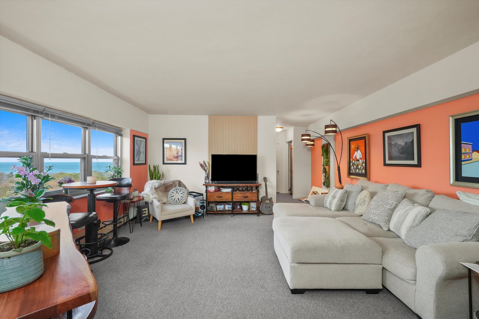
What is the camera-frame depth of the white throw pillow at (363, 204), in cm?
311.9
